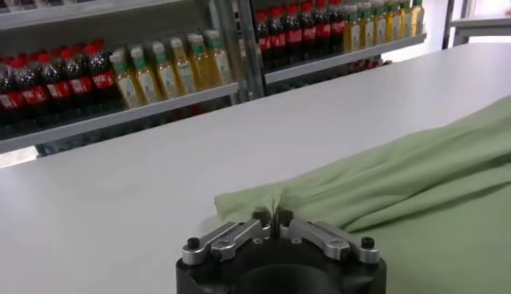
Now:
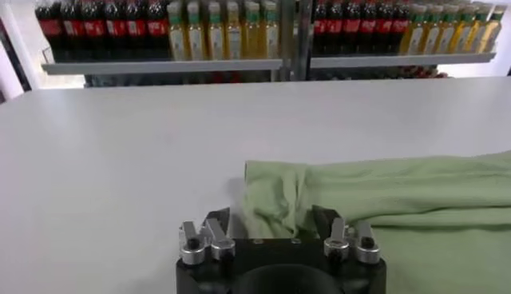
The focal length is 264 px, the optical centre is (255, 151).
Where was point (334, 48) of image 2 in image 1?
[284, 60]
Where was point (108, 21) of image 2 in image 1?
[48, 85]
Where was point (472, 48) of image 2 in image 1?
[405, 33]
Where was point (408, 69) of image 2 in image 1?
[357, 64]
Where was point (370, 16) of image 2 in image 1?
[310, 24]
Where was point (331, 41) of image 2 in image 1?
[280, 54]
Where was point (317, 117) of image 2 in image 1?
[287, 128]
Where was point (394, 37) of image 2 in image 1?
[335, 38]
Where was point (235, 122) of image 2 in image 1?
[204, 156]
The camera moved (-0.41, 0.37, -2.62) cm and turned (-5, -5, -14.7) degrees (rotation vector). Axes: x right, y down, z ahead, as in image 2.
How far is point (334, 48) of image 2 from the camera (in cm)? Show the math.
In image 1: (284, 60)
Lens distortion: small
Corrected for the turn = (284, 60) rotated by (5, 5, 14.7) degrees = (335, 46)
Parallax in y = 46 - 48 = -2 px, too small to triangulate
Depth ≈ 109.4 cm
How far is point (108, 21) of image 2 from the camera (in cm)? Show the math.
In image 1: (48, 85)
Lens distortion: small
Corrected for the turn = (48, 85) rotated by (5, 5, 14.7) degrees = (102, 18)
Parallax in x = 102 - 108 = -6 px, too small to triangulate
Depth ≈ 92.6 cm
